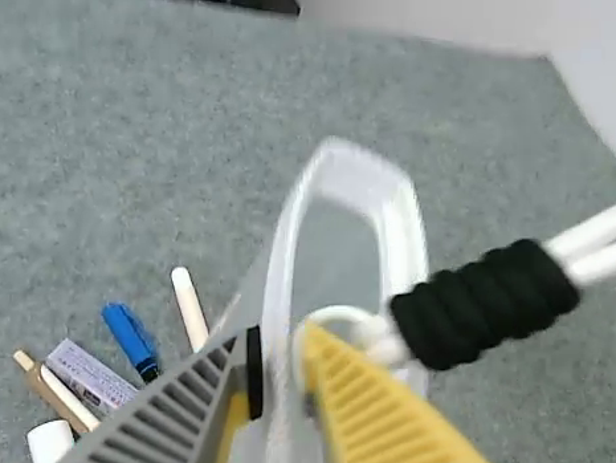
Question: Q: distance between the blue pen at (x=129, y=338) and the pencil at (x=45, y=392), in mm? Just the number.
Answer: 50

Question: Q: distance between the spot at (x=318, y=44) and the spot at (x=443, y=453), in mm? Just the number.
Answer: 555

Question: Q: distance between the spot at (x=62, y=173) and the spot at (x=48, y=208), in mm? Just the number.
Answer: 31

Question: Q: distance between the spot at (x=566, y=183) and the spot at (x=333, y=89), in mm? Just the number.
Answer: 275

Question: From the camera's point of view, is the pencil at (x=45, y=392) more than 230 millimetres away?
Answer: Yes.

Question: What's the difference between how far the spot at (x=62, y=173) is and how far the blue pen at (x=129, y=338) is from the camera, in mm? Just the number.
Answer: 53

